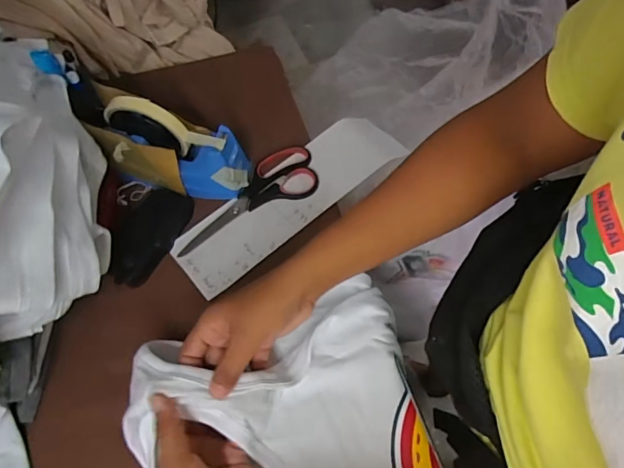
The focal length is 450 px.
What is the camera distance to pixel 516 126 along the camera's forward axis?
0.348 metres

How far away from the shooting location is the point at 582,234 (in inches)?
8.71

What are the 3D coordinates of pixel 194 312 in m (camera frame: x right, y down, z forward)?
(-0.126, 0.084, 0.478)

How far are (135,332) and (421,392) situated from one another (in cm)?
71.3

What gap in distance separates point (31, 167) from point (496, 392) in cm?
38.5

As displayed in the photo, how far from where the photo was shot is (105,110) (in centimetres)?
45.5

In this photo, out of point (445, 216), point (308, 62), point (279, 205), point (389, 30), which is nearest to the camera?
point (445, 216)

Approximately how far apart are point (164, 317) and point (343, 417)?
20.8 cm

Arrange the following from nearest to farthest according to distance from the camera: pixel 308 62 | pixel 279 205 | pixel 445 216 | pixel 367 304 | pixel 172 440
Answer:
pixel 172 440 → pixel 445 216 → pixel 367 304 → pixel 279 205 → pixel 308 62

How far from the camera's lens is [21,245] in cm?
33.5

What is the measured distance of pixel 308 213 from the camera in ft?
1.665

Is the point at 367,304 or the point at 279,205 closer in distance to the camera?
the point at 367,304

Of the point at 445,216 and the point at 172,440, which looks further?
the point at 445,216

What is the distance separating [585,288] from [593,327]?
1.9 cm

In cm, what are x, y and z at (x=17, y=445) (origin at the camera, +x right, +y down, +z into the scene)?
(-26.5, 19.0, 40.1)

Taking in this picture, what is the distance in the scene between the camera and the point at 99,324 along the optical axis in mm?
446

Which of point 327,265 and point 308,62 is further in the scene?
point 308,62

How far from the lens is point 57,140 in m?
0.377

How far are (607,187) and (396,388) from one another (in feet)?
0.919

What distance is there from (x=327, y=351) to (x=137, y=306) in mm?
201

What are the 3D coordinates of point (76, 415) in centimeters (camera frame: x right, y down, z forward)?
(-21.9, 16.8, 41.5)

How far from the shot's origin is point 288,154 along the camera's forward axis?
0.535 metres

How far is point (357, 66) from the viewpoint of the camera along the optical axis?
87.0cm
